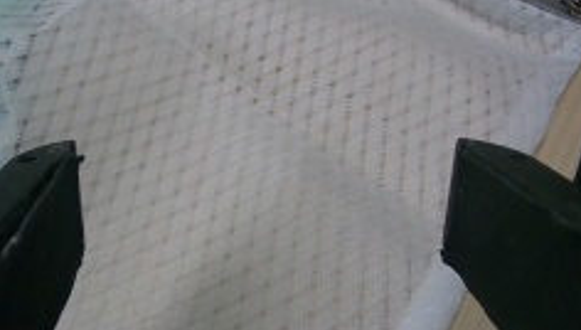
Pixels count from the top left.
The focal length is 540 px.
- What distance separates the spot at pixel 13,139 from the camera? [cm]
- Depth: 15.5 cm.
- If you measured from the camera, would the spot at pixel 518,146 or the spot at pixel 419,245 be closer?
- The closer one is the spot at pixel 419,245.
- Does the gap between the lens and the spot at pixel 333,318 exceed 32 cm?
- No
- I want to know how far the spot at pixel 333,318 is from the spot at pixel 13,139. [cm]
- Close to 10.8 cm.
- Does the spot at pixel 429,289 fall at a range of less than 10 cm from the camera?
- No
- Camera distance of the spot at pixel 97,134? [cm]
- Depth: 16.5 cm.
- depth of the spot at pixel 404,306
[cm]
- Somewhere near 14.7 cm.
